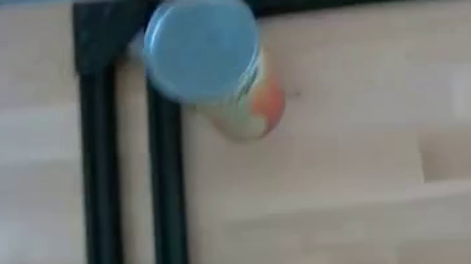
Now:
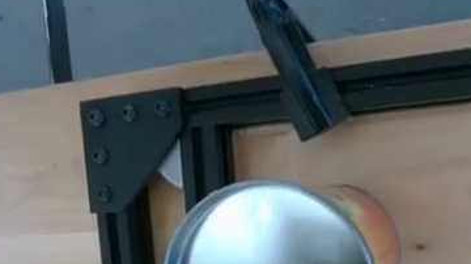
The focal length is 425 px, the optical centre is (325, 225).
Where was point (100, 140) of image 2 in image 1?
[86, 27]
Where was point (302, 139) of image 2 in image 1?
hidden
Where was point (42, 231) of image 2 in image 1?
[28, 101]
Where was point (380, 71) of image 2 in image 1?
out of view
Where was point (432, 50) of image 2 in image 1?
out of view
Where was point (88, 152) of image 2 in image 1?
[76, 36]
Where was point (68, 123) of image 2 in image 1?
[57, 24]
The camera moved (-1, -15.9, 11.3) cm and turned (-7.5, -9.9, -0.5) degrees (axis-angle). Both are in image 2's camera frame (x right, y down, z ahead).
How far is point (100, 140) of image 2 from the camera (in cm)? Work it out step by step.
In image 1: (86, 27)
Lens distortion: small
Corrected for the turn = (86, 27) rotated by (7.5, 9.9, 0.5) degrees = (164, -28)
Parallax in y = -28 - 140 = -168 px
Pixels from centre = -28 - 225 = -253 px
Depth = (focal length × move down - pixels from centre × move ahead) / parallax = (425 × (-15.9) - (-253) × 11.3) / (-168) = (-6757.5 - (-2858.9)) / (-168) = -3898.6 / (-168) = 23.2 cm
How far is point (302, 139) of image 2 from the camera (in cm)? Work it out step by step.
In image 1: hidden, so can't triangulate
Estimated depth ≈ 19.6 cm
